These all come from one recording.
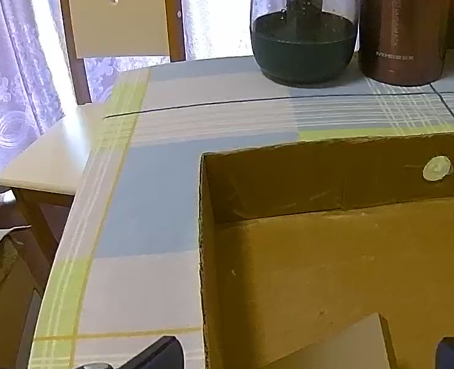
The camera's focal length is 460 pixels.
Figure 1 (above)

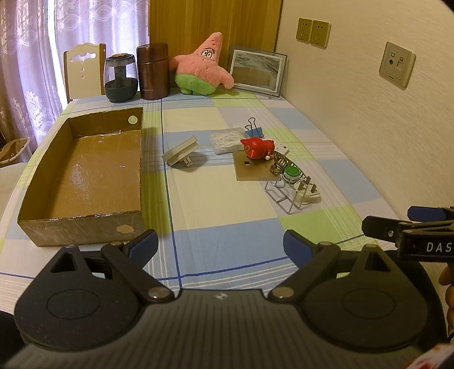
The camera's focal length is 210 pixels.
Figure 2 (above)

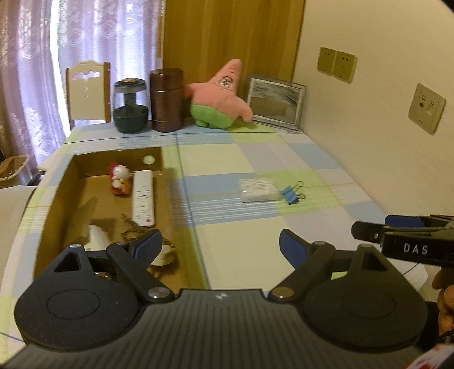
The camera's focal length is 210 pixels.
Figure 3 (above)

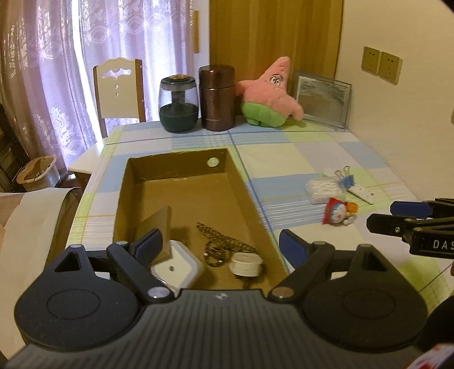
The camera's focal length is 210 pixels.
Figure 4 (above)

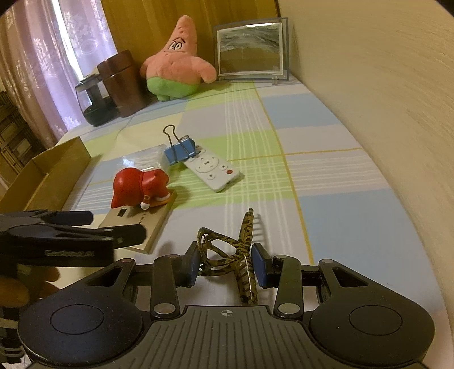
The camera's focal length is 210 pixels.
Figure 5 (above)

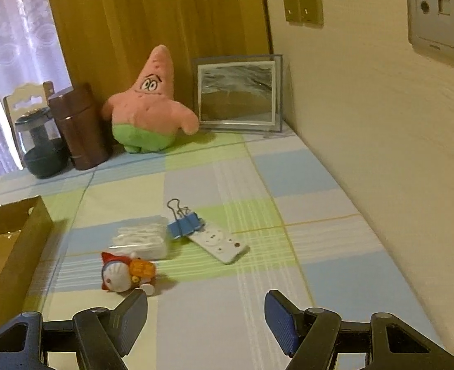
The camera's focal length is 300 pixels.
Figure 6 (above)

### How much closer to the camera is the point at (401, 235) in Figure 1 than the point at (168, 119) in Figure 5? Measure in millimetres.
120 millimetres

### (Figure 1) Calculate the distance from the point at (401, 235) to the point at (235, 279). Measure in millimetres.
about 128 millimetres

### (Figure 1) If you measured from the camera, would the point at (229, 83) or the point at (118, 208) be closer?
the point at (118, 208)

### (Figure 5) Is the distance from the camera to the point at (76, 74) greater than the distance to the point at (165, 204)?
yes

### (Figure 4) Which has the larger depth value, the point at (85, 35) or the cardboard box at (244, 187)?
the point at (85, 35)

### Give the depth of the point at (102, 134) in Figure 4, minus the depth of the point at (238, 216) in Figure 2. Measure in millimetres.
1010 millimetres

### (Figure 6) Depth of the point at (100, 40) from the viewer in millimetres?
about 641 millimetres

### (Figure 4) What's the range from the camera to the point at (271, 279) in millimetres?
about 269 millimetres

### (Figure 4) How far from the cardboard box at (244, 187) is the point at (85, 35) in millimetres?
about 1529 millimetres

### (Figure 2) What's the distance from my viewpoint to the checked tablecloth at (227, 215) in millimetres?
about 340 millimetres

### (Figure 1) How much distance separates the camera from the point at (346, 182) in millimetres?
about 332 millimetres

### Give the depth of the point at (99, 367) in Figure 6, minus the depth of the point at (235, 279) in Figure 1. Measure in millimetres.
-247 millimetres

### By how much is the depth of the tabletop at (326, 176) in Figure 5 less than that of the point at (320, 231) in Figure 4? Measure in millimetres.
129 millimetres

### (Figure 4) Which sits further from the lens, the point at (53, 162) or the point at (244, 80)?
the point at (53, 162)

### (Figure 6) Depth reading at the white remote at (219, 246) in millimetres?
about 389 millimetres

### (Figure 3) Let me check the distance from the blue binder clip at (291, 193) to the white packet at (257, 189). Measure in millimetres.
about 77 millimetres

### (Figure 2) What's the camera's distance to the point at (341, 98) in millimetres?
about 486 millimetres

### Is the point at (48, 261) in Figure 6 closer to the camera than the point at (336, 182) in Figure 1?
no

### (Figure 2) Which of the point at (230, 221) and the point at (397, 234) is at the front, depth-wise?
the point at (397, 234)

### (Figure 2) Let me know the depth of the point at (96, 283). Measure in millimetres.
about 57 millimetres

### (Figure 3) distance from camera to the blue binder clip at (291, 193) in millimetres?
about 439 millimetres

